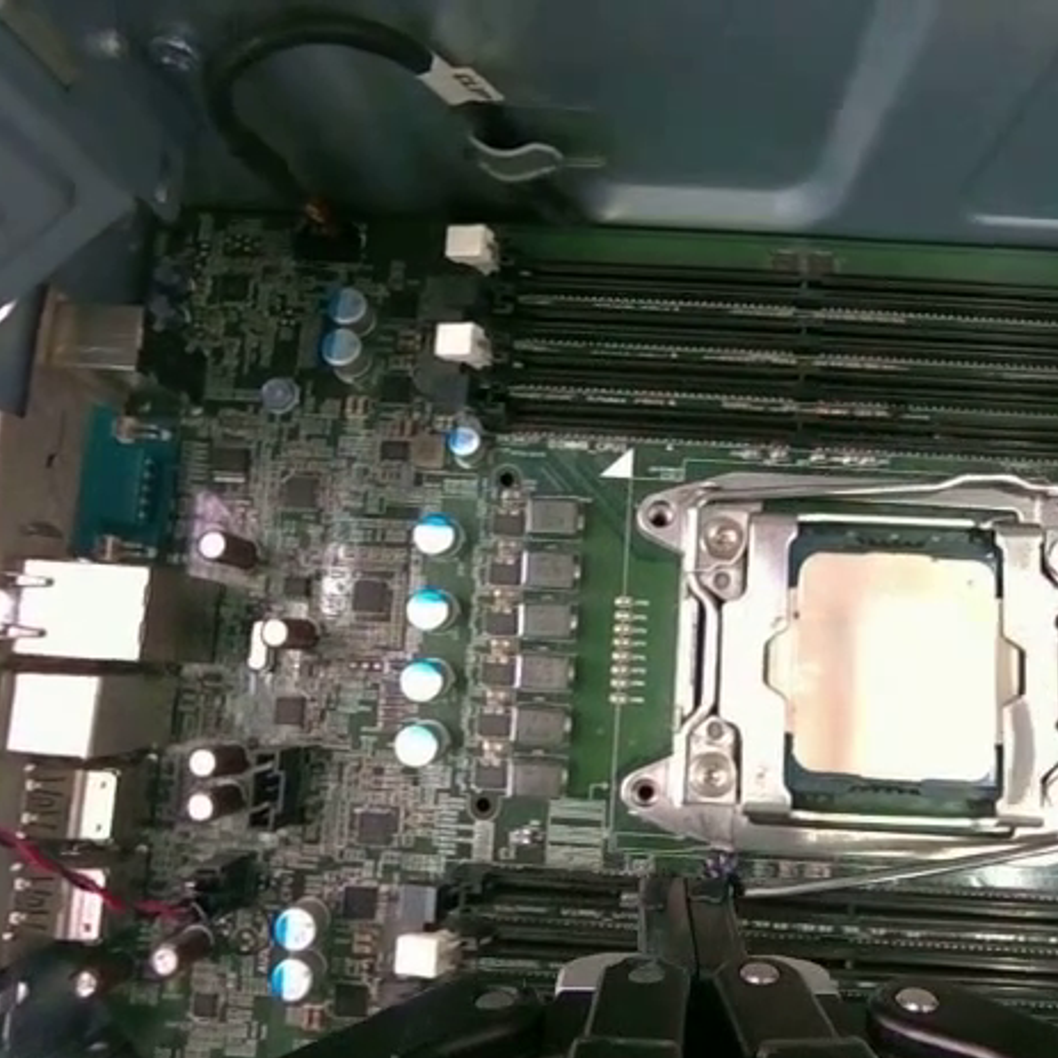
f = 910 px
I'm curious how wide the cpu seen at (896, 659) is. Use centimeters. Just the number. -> 4.3
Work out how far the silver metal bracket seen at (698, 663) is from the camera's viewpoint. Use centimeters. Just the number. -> 18.1
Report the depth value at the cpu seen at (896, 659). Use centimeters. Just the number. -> 17.7
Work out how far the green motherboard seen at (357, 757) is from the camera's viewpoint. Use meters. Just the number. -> 0.184
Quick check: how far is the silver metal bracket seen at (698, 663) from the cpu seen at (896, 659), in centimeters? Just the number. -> 3.9
